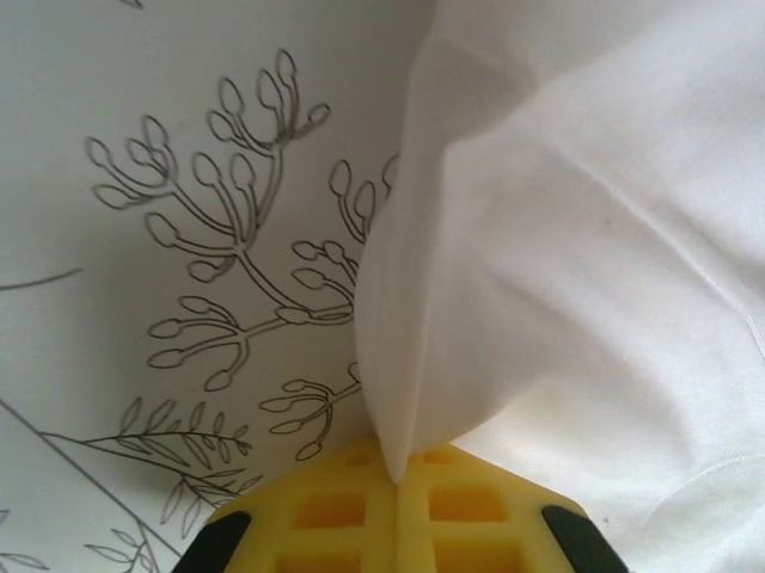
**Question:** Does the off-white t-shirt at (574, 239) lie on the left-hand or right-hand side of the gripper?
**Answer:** Right

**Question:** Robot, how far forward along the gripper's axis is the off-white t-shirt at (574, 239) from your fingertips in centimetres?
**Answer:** 1.8cm

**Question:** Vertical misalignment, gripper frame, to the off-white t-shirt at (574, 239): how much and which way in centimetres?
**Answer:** Up: 4.0cm

